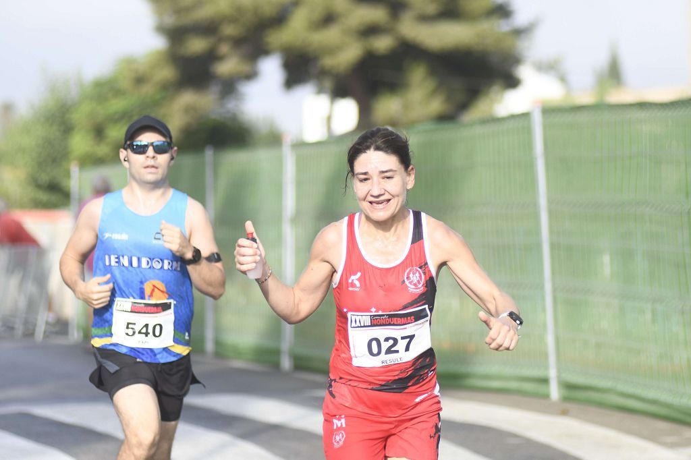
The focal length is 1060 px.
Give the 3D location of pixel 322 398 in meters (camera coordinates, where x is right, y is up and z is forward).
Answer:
(-0.22, -1.59, 9.99)

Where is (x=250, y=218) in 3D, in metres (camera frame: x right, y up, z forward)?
(-1.18, 0.14, 13.05)

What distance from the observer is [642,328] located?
8461 millimetres

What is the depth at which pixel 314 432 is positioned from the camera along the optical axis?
8141 mm

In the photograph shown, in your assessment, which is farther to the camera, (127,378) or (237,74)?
(237,74)

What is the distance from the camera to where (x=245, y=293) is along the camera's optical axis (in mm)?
13211

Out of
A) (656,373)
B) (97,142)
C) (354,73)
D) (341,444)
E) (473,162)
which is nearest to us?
(341,444)

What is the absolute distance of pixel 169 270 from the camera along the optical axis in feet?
18.5

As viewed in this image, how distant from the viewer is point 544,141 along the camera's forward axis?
931 cm

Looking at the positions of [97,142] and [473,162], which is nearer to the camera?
[473,162]

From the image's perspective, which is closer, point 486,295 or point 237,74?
point 486,295

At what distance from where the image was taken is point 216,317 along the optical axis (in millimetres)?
13844

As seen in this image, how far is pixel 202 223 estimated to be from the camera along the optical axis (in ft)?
18.8

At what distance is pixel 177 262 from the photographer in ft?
18.5

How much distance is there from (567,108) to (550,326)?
192cm

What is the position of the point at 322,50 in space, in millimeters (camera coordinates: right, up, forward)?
(-847, 6540, 38531)

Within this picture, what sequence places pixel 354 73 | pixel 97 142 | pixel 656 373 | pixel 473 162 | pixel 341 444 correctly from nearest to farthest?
1. pixel 341 444
2. pixel 656 373
3. pixel 473 162
4. pixel 354 73
5. pixel 97 142

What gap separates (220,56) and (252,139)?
1189 centimetres

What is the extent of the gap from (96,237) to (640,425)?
184 inches

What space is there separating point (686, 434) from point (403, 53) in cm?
3351

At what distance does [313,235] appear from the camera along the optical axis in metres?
11.9

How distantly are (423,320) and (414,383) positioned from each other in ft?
0.90

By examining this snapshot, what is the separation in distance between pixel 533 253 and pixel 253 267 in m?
5.60
